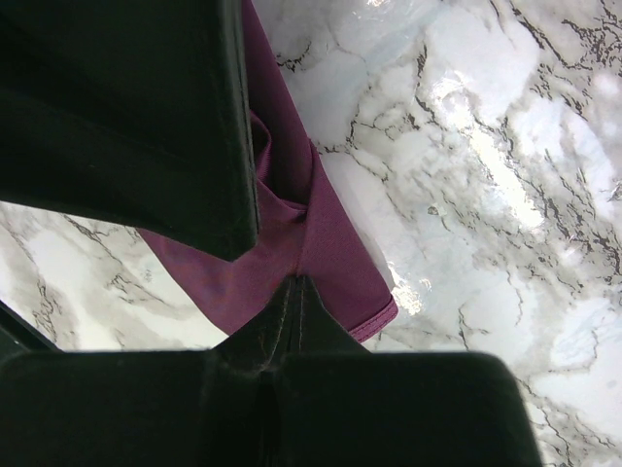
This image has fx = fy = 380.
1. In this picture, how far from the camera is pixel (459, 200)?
15.5 cm
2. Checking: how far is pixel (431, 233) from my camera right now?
16.2 cm
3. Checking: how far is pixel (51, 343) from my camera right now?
22.0 cm
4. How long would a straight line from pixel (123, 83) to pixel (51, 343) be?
21.3 cm
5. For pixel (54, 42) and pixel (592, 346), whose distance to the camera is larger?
pixel (592, 346)
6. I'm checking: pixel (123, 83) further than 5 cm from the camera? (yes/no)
yes
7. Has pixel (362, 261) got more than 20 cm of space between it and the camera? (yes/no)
no
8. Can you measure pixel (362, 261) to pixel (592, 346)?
11.8 cm
